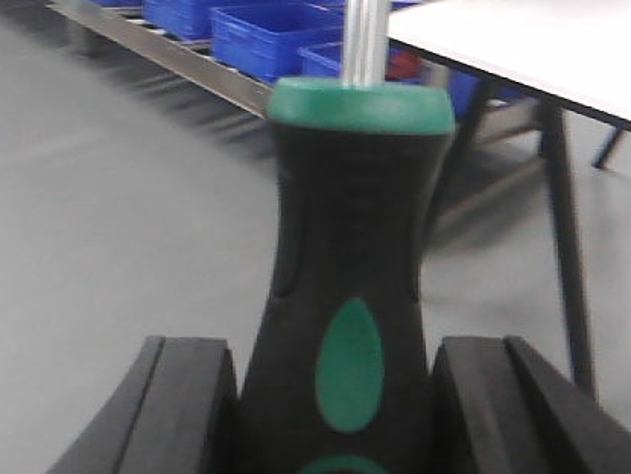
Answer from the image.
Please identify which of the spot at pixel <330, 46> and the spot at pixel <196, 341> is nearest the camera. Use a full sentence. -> For the spot at pixel <330, 46> versus the spot at pixel <196, 341>, closer to the camera is the spot at pixel <196, 341>.
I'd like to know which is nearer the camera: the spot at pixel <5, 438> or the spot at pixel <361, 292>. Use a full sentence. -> Depth-wise, of the spot at pixel <5, 438> and the spot at pixel <361, 292>, the nearer is the spot at pixel <361, 292>.
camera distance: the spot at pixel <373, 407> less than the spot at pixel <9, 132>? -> yes
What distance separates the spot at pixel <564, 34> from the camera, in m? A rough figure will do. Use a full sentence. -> The camera sees the spot at pixel <564, 34> at a depth of 1.4 meters.
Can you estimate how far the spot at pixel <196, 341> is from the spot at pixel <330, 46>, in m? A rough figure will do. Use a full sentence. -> The vector from the spot at pixel <330, 46> to the spot at pixel <196, 341> has a length of 2.0 meters.
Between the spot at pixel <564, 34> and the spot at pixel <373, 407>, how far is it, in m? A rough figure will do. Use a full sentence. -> As the crow flies, the spot at pixel <373, 407> to the spot at pixel <564, 34> is 1.5 meters.
